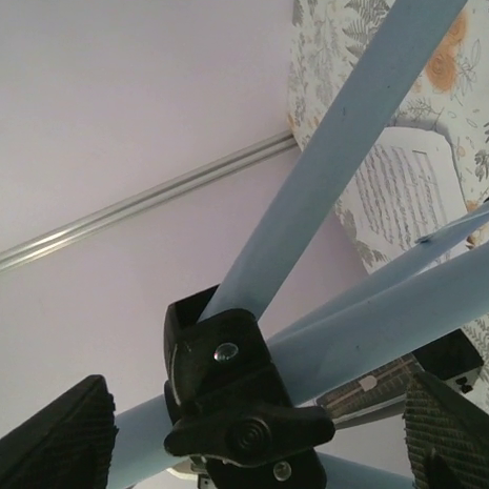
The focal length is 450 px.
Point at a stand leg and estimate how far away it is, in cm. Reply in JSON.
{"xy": [427, 5], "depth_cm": 9.5}
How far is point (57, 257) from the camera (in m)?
0.89
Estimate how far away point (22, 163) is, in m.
0.67
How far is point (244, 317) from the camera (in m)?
0.11
